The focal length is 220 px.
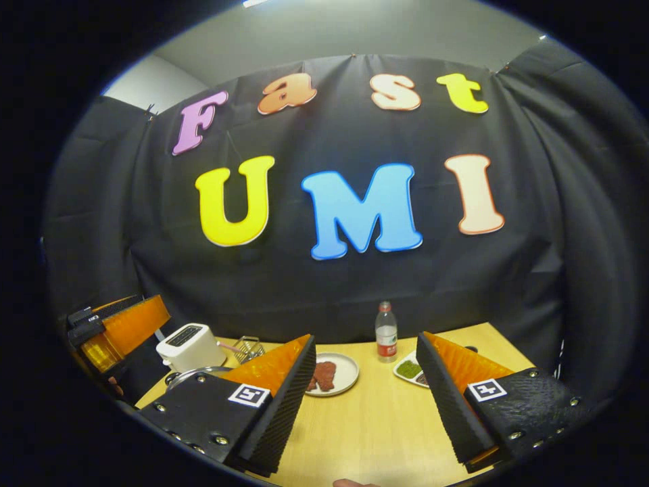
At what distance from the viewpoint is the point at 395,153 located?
0.594 meters

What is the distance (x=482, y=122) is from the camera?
0.510m

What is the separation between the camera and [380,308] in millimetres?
550

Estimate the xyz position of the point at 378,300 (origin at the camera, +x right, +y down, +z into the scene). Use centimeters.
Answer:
(17.1, 20.9, 65.5)

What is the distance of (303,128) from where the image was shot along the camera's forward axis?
0.632m

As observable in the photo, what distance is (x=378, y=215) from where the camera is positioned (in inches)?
24.54

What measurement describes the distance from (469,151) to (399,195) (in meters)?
0.318

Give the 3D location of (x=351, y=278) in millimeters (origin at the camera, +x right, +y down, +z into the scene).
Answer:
(82, 123, 661)

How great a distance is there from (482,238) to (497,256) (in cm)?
9.4

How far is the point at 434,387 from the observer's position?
3.35 inches

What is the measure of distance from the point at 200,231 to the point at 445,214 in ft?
2.785

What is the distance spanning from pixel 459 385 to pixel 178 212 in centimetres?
94.5

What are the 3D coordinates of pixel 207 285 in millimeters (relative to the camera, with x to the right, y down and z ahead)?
(-453, 172, 730)

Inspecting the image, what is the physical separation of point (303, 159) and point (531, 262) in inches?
34.69

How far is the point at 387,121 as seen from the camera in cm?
58.4

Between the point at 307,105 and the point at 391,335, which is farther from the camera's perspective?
the point at 307,105

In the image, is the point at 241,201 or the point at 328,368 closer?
the point at 328,368

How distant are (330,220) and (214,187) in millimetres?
452

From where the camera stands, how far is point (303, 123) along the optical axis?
0.629m

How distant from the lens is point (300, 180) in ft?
2.143
